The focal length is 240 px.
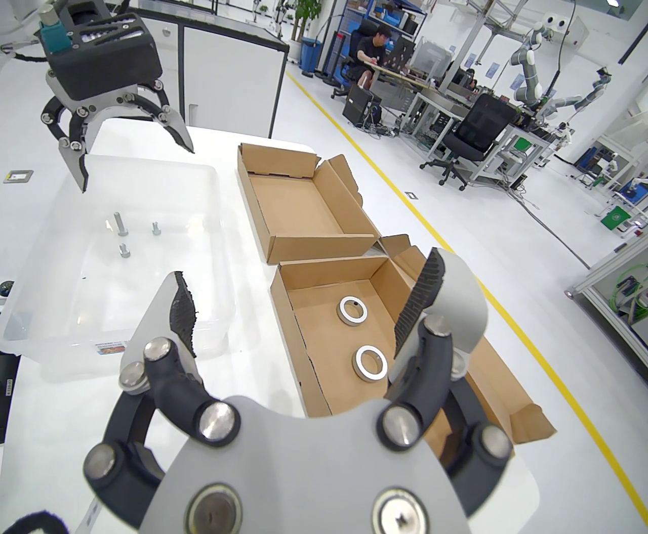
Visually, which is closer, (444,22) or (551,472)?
(551,472)

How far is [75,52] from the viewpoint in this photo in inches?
5.39

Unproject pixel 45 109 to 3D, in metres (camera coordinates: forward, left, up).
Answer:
(0.205, 0.242, 0.137)

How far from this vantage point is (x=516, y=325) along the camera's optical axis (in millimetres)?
1674

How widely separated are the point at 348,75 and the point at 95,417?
210.52 inches

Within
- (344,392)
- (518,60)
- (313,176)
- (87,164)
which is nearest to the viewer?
(344,392)

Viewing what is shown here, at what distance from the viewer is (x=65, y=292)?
0.987 feet

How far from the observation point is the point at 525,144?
3470 mm

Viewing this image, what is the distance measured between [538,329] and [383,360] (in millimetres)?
2151

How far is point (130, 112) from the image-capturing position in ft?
0.80

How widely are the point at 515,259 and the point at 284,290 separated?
9.379 ft

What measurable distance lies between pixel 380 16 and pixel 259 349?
5.74m

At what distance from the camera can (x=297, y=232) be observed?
0.52 m

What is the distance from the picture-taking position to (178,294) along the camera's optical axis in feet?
0.33

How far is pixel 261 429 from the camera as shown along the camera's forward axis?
2.25 inches

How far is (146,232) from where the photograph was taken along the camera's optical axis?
1.320 ft

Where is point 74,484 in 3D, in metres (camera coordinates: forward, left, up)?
(0.195, 0.211, -0.205)

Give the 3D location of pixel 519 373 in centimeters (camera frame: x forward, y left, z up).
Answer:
(139.2, -127.9, -70.6)

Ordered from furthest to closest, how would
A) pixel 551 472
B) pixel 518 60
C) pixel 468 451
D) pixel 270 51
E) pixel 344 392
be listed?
pixel 518 60, pixel 551 472, pixel 270 51, pixel 344 392, pixel 468 451

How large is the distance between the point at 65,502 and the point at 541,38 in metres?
4.93

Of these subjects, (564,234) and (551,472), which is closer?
(551,472)

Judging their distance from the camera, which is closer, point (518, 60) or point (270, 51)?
point (270, 51)

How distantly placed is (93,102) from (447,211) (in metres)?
2.88
